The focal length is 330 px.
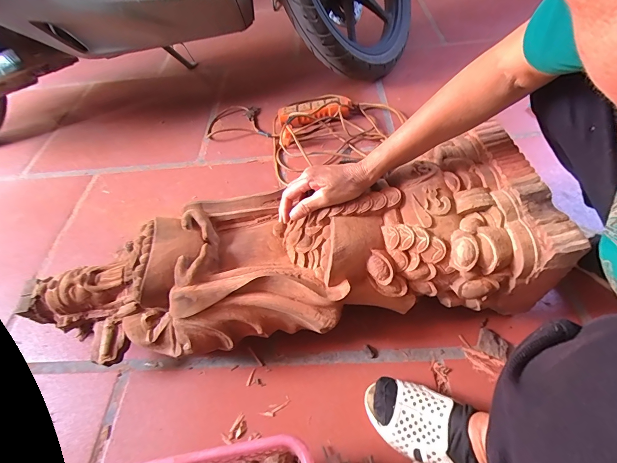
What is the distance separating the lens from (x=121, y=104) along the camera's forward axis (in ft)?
3.611

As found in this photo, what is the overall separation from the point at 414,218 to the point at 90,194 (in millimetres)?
776

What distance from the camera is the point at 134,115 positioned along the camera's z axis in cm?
105.6

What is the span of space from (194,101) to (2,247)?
64.3 centimetres

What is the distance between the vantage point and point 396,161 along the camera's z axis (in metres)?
0.455

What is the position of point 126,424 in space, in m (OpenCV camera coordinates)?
(-0.280, 0.296, 0.509)

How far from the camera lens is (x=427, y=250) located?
1.450ft

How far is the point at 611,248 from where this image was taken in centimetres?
27.1

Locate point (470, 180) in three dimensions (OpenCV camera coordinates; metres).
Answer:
(0.227, -0.072, 0.465)

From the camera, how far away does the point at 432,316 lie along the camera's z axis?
1.876 ft

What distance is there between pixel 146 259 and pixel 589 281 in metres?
0.718

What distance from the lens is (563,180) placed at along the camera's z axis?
0.712 m

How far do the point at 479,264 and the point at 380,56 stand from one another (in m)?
0.793

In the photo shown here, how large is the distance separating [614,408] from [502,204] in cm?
37.7

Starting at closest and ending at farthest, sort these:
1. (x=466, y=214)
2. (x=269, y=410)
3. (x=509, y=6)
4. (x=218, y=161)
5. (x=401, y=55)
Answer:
(x=466, y=214), (x=269, y=410), (x=218, y=161), (x=401, y=55), (x=509, y=6)

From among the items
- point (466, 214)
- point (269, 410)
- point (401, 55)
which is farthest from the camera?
point (401, 55)

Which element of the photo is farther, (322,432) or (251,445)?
(322,432)

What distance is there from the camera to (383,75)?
1038mm

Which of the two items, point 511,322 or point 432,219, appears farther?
point 511,322

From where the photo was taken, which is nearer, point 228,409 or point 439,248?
point 439,248

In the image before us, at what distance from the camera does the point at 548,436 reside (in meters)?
0.122

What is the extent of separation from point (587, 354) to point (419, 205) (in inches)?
13.46

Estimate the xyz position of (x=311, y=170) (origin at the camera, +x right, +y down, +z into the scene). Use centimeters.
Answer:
(0.5, -8.6, 46.8)
